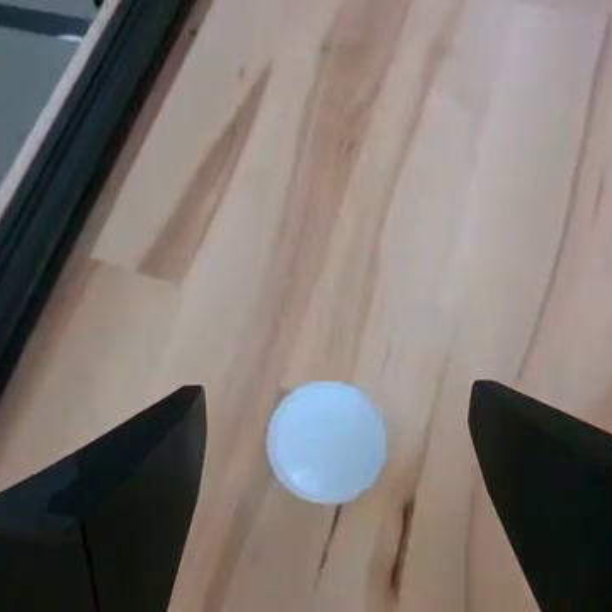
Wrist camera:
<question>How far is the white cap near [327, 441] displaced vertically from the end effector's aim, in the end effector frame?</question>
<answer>Down: 1 cm</answer>
